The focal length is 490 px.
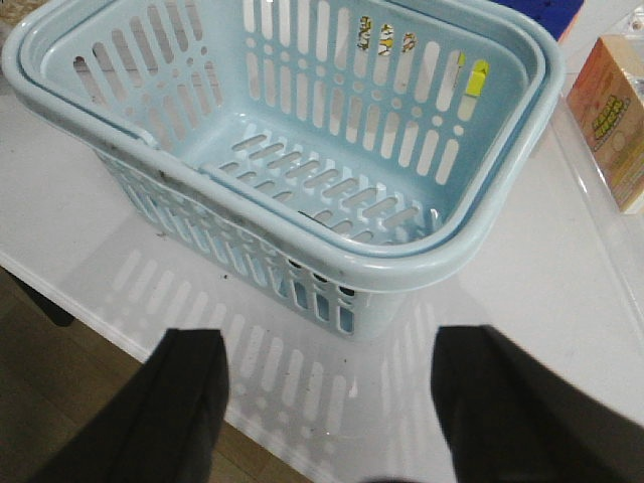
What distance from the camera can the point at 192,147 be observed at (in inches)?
19.48

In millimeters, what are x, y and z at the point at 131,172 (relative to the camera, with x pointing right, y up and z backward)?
(-133, 40, -352)

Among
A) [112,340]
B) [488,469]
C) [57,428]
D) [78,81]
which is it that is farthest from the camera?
[57,428]

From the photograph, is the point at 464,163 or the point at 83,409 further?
the point at 83,409

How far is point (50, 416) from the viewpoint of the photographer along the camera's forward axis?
1.209m

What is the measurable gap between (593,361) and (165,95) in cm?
41.7

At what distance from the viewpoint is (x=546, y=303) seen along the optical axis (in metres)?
0.421

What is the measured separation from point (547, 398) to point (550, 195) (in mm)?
448

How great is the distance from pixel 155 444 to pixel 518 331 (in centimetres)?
38.3

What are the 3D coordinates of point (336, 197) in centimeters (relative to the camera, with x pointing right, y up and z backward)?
(1.7, 3.0, -47.0)

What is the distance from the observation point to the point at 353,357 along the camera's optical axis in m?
0.394

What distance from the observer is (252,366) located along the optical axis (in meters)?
0.389

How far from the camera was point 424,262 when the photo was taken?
0.226 metres

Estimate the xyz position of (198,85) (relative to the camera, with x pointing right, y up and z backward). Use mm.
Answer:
(-116, 139, -479)

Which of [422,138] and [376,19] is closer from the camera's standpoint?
[376,19]

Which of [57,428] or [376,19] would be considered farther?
[57,428]

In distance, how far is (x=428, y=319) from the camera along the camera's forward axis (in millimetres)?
412

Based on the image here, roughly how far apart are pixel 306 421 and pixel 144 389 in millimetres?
300

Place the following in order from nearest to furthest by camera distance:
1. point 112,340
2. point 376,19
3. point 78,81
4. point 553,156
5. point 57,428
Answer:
point 78,81, point 376,19, point 112,340, point 553,156, point 57,428

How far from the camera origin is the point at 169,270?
43.5 centimetres

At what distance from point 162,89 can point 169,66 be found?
20 mm

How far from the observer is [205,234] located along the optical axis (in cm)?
37.4

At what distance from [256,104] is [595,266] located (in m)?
0.357
